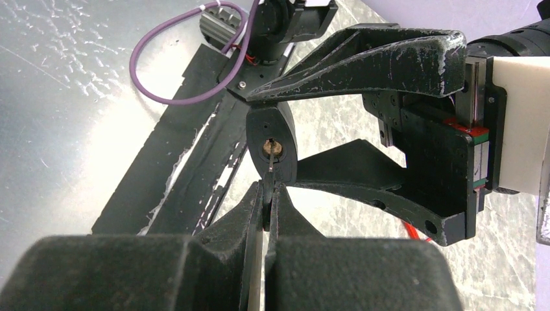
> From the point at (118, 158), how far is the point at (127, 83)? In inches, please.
Approximately 4.0 in.
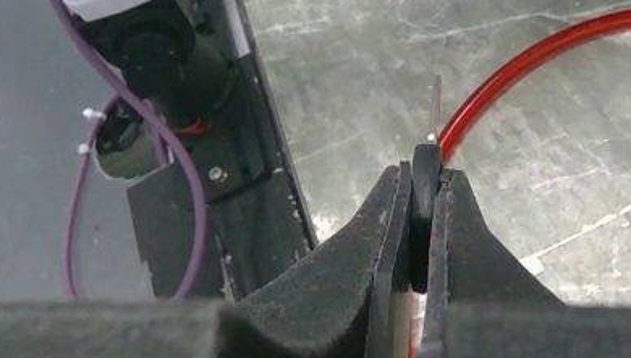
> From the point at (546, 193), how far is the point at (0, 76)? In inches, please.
Approximately 20.5 in.
